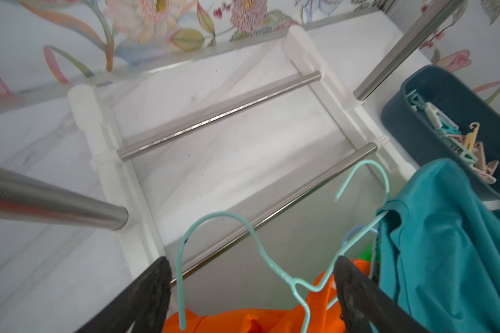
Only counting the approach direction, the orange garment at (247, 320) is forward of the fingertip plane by 1.3cm.
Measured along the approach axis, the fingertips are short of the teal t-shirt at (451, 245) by 5.8cm.
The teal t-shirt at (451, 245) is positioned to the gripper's right.
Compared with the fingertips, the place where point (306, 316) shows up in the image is lower.
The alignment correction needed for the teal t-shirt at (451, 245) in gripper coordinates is 18.2cm right and 5.3cm down.
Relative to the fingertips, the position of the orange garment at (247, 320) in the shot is lower.
